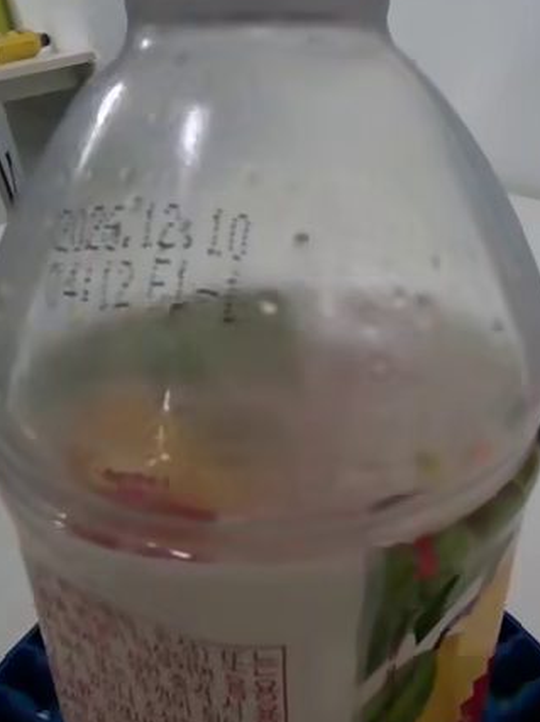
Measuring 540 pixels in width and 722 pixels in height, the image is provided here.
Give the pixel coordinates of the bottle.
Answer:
(261, 402)

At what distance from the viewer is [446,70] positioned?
59.0cm

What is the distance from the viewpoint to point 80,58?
1450mm

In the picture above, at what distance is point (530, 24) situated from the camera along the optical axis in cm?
50.4

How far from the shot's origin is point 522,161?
0.559 meters

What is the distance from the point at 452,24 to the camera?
0.565 metres

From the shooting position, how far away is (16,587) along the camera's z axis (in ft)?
0.845

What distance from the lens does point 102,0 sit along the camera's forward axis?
124.1 cm
